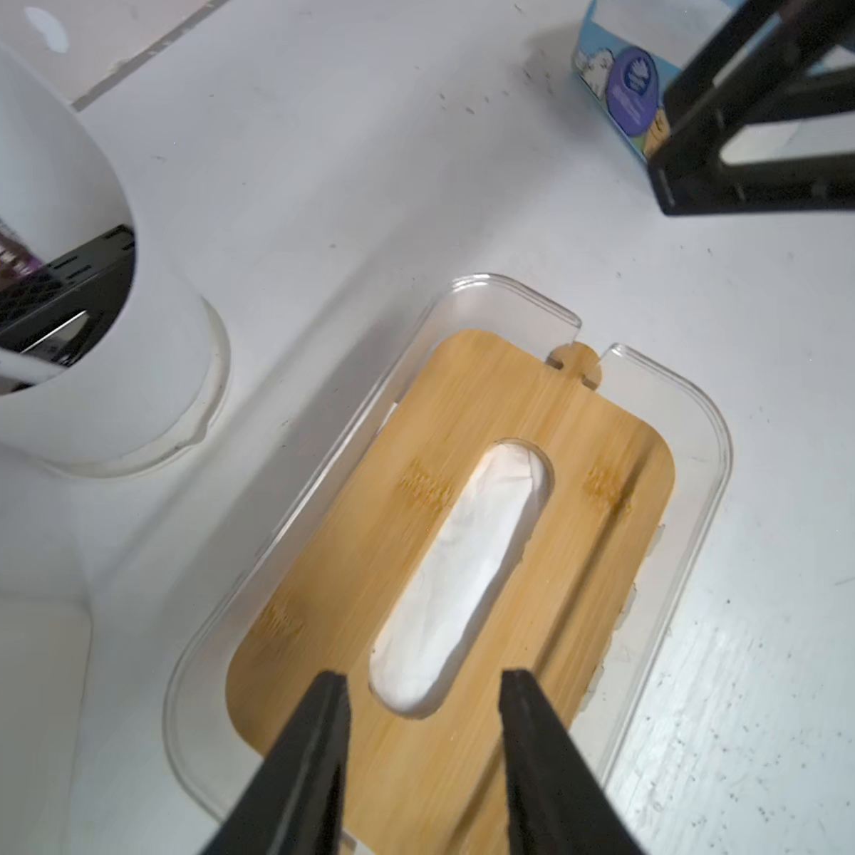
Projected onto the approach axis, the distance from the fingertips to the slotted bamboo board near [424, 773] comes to 2.5 cm.
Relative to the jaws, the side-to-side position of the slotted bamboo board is 0.1 cm left.
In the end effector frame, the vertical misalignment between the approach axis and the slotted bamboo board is 7.4 cm down.
